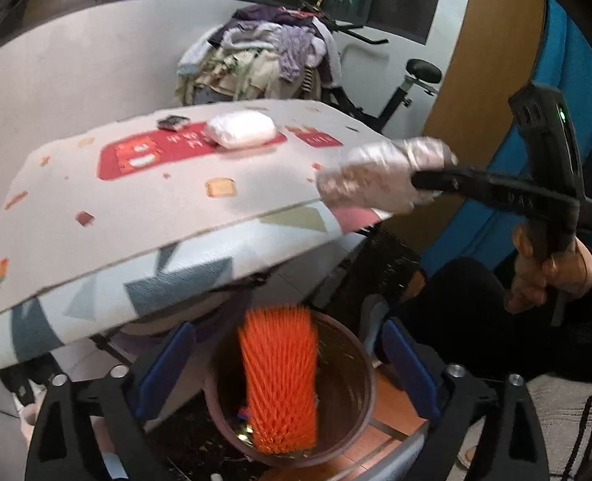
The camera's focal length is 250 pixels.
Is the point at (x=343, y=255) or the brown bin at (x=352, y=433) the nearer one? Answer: brown bin at (x=352, y=433)
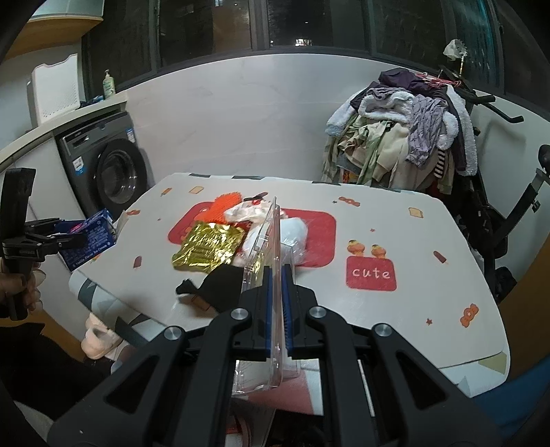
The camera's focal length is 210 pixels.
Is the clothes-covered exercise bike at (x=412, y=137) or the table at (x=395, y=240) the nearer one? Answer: table
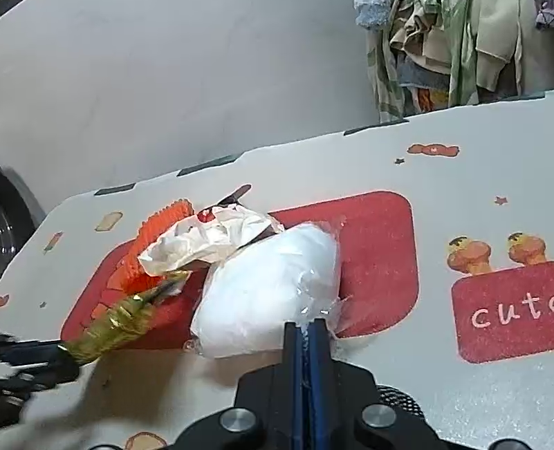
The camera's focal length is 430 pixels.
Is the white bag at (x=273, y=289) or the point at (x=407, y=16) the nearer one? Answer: white bag at (x=273, y=289)
